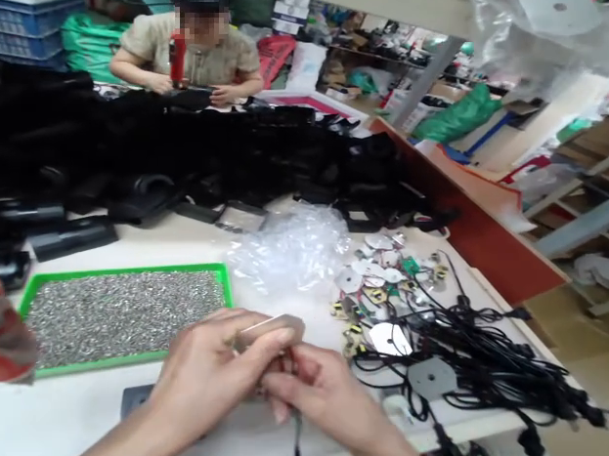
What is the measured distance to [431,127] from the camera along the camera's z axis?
3.33 metres

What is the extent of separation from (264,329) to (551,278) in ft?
1.98

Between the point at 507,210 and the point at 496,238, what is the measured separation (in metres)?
0.27

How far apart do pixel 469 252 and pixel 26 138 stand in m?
0.94

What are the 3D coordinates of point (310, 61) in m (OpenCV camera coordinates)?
(0.073, -2.590, 3.277)

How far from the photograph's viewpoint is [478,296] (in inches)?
27.13

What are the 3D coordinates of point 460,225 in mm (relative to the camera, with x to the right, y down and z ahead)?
(368, -15, 779)

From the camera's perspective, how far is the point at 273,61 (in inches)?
121.51

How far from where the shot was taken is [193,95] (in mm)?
1018

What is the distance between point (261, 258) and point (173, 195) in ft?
0.74

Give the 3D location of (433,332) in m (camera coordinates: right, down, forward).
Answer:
(0.199, 0.210, 0.549)

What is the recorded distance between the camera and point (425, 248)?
731mm

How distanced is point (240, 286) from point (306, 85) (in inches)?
143.45

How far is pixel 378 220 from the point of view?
73.4cm

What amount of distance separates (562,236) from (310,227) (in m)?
0.47

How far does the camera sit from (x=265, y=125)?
2.546ft

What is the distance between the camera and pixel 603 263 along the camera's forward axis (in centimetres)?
217.1

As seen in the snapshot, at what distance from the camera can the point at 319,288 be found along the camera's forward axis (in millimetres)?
538
